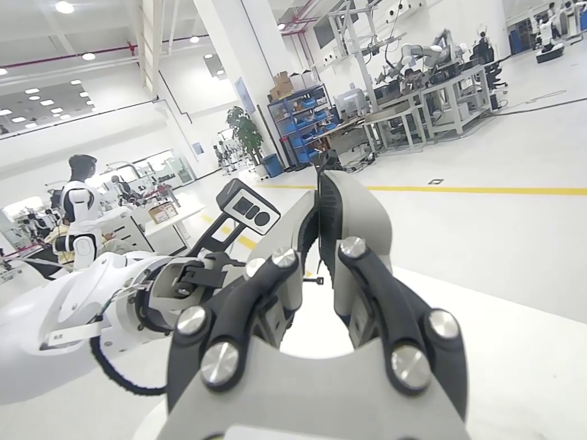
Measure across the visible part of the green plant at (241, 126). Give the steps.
True size: about 114.5 cm
Opposite edges: (229, 110), (260, 152)
Apparent size = sqrt((260 - 229)^2 + (152 - 110)^2) = 52 px
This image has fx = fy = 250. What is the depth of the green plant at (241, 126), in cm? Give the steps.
Depth = focal length * true size / apparent size = 250 * 114.5 / 52 = 550.5 cm
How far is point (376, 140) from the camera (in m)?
4.604
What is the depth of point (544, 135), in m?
2.610
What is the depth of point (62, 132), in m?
5.801
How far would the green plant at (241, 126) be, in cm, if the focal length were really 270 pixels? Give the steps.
Depth = focal length * true size / apparent size = 270 * 114.5 / 52 = 594.5 cm
